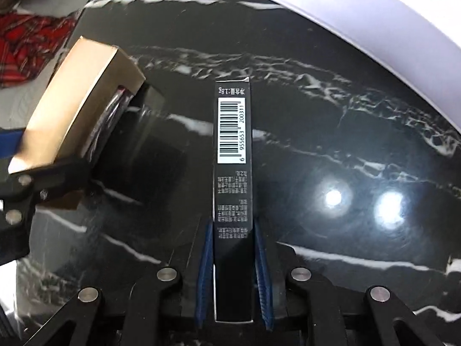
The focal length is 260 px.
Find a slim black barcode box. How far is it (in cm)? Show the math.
Position in the image: (233, 193)
Edges: (213, 200), (252, 200)
Apparent size = 252 - 213 = 39 px
Real size: about 1.7 cm
Depth = focal length * real size / apparent size = 260 * 1.7 / 39 = 11.3 cm
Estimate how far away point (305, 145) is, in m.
0.142
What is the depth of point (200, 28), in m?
0.164
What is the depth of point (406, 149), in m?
0.133
